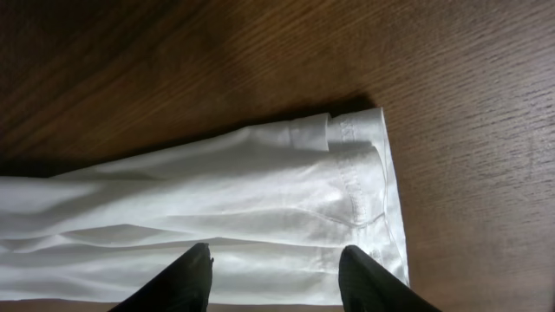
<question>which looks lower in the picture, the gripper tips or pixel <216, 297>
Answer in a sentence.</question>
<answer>Pixel <216, 297> is lower in the picture.</answer>
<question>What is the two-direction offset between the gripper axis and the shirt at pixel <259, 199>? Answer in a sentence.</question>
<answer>It's 0.4 inches left and 0.9 inches down in the gripper's frame.</answer>
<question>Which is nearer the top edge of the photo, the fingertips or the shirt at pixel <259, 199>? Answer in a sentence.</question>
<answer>The shirt at pixel <259, 199> is nearer the top of the photo than the fingertips.</answer>
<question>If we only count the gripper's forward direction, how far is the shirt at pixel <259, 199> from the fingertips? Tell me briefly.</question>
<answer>2.7 inches or so.</answer>
